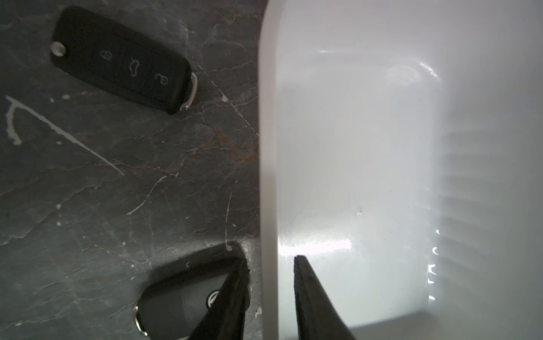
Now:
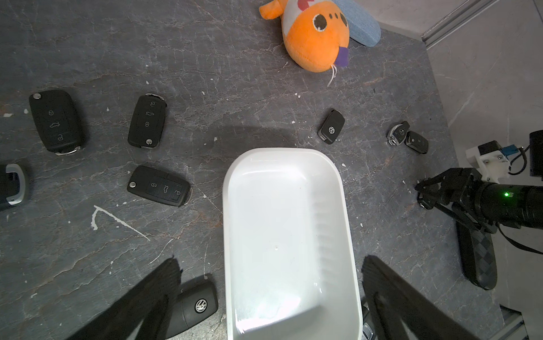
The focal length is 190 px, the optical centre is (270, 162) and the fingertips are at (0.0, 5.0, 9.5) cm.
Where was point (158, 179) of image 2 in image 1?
[115, 41]
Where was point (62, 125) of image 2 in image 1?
out of view
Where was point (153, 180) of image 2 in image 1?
[104, 42]
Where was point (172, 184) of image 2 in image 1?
[147, 57]
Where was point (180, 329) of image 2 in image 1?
[175, 332]
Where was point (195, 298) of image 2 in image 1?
[207, 288]
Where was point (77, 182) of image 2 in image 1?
out of view
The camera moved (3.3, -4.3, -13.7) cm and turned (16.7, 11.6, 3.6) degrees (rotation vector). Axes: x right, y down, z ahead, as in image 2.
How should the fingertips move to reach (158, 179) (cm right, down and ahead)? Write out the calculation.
In image 1: (115, 41)
Lens distortion: small
With the camera's turn undone = (115, 41) rotated by (-16.7, -11.6, -3.6) degrees = (60, 104)
Shift in x = 60 - 158 = -98 px
Pixels from centre = 60 - 270 = -210 px
Depth = (focal length * move right - pixels from centre * move ahead) / shift = (190 * 3.3 - (-210) * (-13.7)) / (-98) = (627 - 2877) / (-98) = -2250 / (-98) = 23.0 cm
Right of the camera ~ -13.6 cm
Down from the camera ~ 1.9 cm
Offset = (right, down, depth) - fingertips = (-13.6, 1.9, 23.0) - (0.0, 5.0, 9.5) = (-13.6, -3.1, 13.5) cm
If I closed now, would that point be between the fingertips? no
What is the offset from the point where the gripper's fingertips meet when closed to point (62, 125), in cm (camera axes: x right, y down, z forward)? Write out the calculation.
In image 1: out of view, so can't triangulate
Depth by eye ~ 20.6 cm
Right of the camera ~ -22.7 cm
Down from the camera ~ -3.7 cm
Offset = (right, down, depth) - fingertips = (-22.7, -3.7, 20.6) - (0.0, 5.0, 9.5) = (-22.7, -8.7, 11.1) cm
If I closed now, would that point be between the fingertips? no
